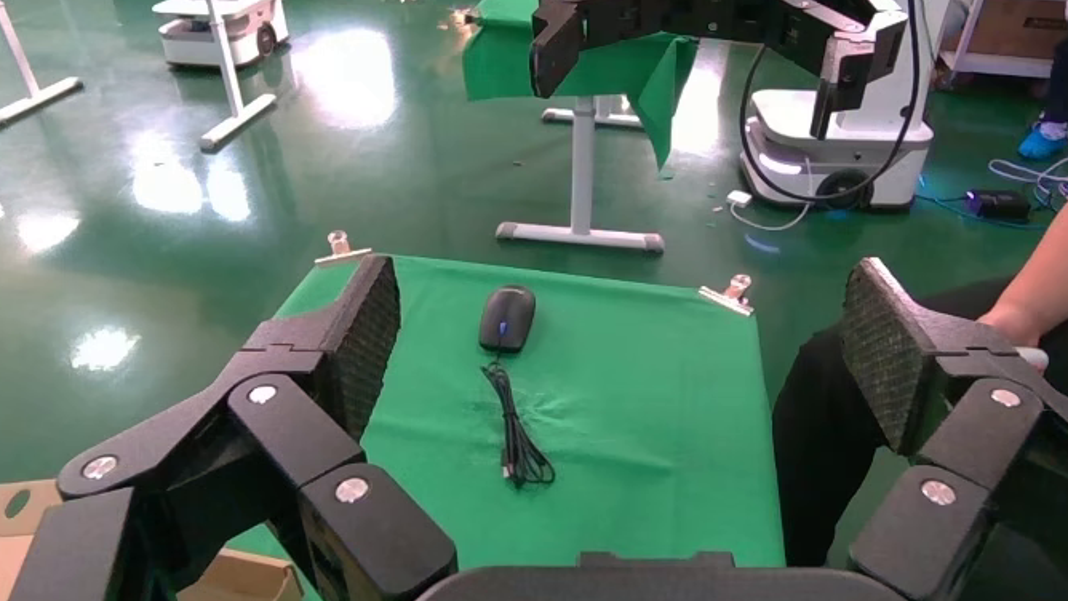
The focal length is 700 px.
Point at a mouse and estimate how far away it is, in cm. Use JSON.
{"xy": [509, 310], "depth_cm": 79.2}
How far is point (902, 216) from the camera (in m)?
2.475
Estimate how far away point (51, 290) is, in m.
2.060
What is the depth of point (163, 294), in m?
2.061
